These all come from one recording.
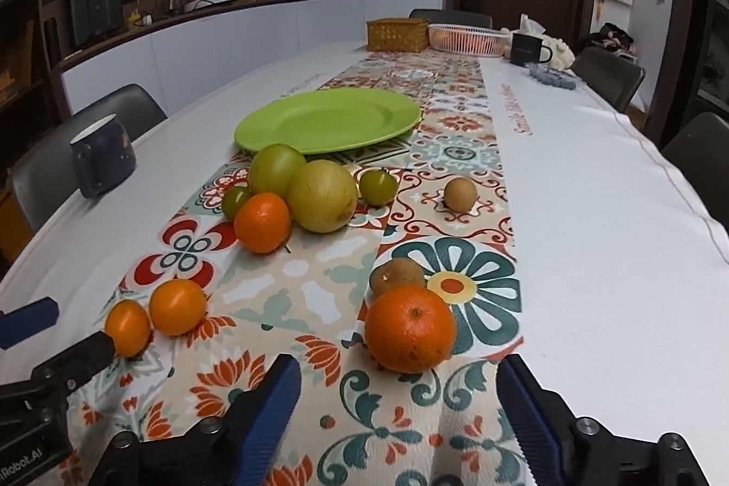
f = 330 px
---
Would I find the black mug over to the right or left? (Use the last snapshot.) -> right
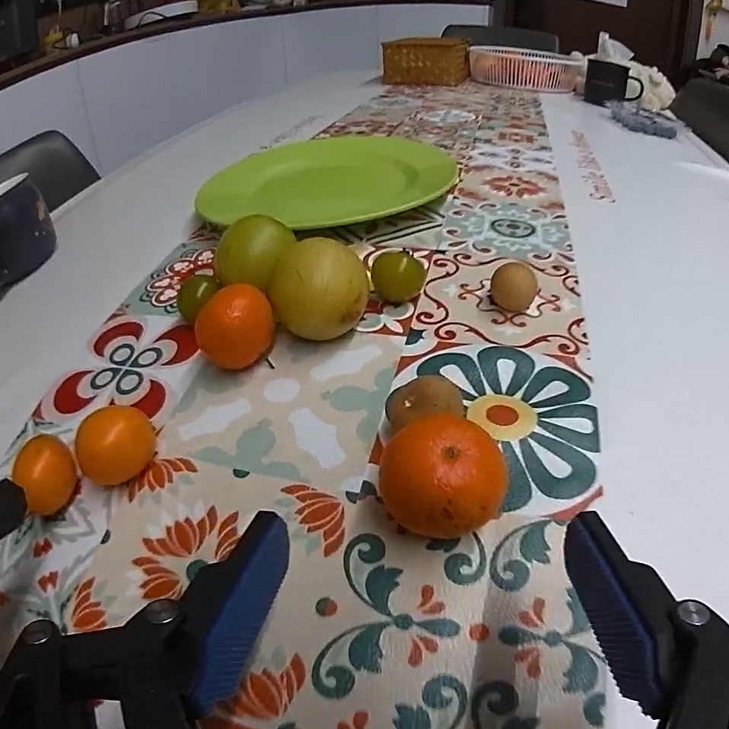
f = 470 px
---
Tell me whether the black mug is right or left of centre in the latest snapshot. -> right
